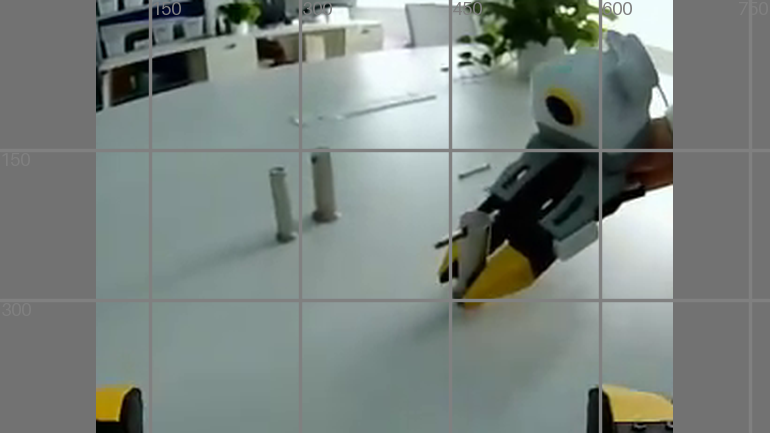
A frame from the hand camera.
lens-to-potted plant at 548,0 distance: 854 mm
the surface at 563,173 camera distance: 263 mm
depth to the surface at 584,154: 241 mm
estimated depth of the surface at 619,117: 204 mm
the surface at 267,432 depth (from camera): 180 mm
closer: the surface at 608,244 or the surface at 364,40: The surface at 608,244
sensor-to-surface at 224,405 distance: 191 mm
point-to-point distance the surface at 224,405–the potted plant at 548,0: 1068 mm
